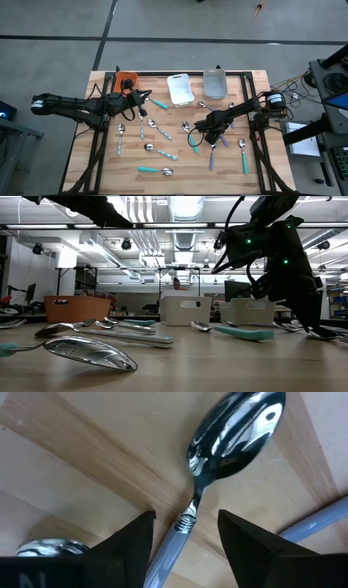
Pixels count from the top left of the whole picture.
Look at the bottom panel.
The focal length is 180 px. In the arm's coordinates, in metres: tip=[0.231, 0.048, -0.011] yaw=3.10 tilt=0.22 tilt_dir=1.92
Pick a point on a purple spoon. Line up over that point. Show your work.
Purple spoon: at (230, 432)
Where the gripper would land: (190, 518)
Offset right in the image ≈ 0.014 m
Offset up in the image ≈ 0.054 m
Image right, in the arm's axes = (cos(yaw), sin(yaw)) = (cos(3.10), sin(3.10)) = (-0.999, 0.042)
Image up, in the arm's axes = (-sin(yaw), cos(yaw)) = (-0.042, -0.999)
Move = offset right · image right + offset up · image up = 0.014 · (-0.999, 0.042) + 0.054 · (-0.042, -0.999) = (-0.016, -0.053) m
New position = tip + move = (0.231, 0.048) + (-0.016, -0.053) = (0.215, -0.005) m
Distance to move = √((-0.016)² + (-0.053)²) = 0.055 m
Lined up to begin with (within 0.02 m)? 0.055 ≥ 0.02, so no
